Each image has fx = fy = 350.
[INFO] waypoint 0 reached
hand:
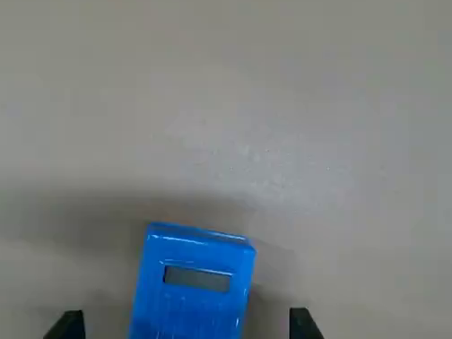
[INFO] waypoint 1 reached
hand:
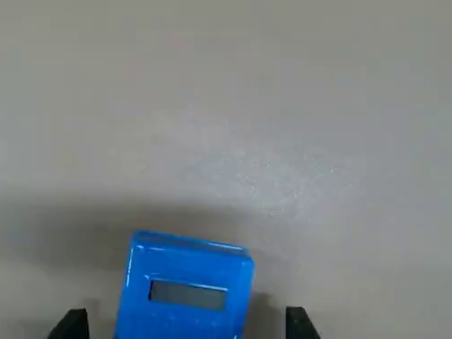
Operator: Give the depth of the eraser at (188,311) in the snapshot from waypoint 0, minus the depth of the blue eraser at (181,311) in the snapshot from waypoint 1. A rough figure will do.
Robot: 21 millimeters
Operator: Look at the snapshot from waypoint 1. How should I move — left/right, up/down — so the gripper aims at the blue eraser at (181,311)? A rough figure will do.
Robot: left 2 millimeters, up 8 millimeters
